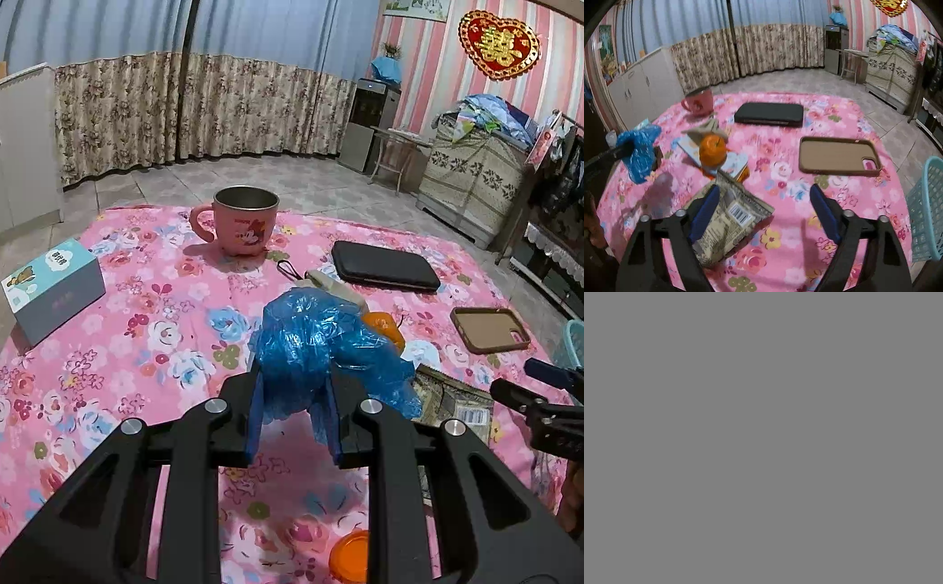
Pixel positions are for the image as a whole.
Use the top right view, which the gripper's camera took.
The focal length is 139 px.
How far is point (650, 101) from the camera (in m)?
1.232
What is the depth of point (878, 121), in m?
1.007
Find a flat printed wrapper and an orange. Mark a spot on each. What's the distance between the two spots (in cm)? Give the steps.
Flat printed wrapper: at (727, 222), depth ~ 13.7 cm
Orange: at (713, 150), depth ~ 19.9 cm
Difference across the image ~ 8.8 cm
Depth difference = 19.9 - 13.7 = 6.2 cm
Distance = sqrt(difference across the image**2 + depth difference**2) = sqrt(8.8**2 + 6.2**2) = 10.8 cm
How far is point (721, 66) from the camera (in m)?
1.886
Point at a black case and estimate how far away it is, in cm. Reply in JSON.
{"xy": [769, 116], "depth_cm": 28.8}
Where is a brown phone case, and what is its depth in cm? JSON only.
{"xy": [838, 156], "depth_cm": 20.4}
